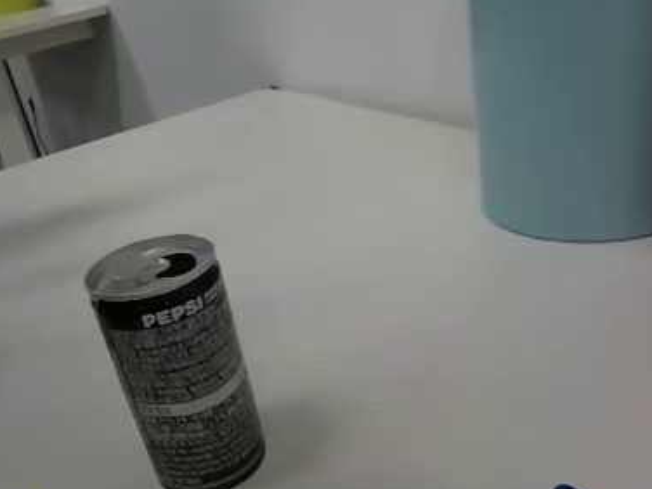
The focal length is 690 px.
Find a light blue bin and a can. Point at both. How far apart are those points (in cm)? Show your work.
Light blue bin: at (593, 32), depth ≈ 37.4 cm
Can: at (177, 368), depth ≈ 25.9 cm
Difference across the image ≈ 27.5 cm
Depth difference = 37.4 - 25.9 = 11.5 cm
Total distance = √(difference across the image² + depth difference²) = √(27.5² + 11.5²) = 29.8 cm
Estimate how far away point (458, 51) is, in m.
0.673
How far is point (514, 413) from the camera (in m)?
0.311
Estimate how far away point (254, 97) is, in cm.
98.2
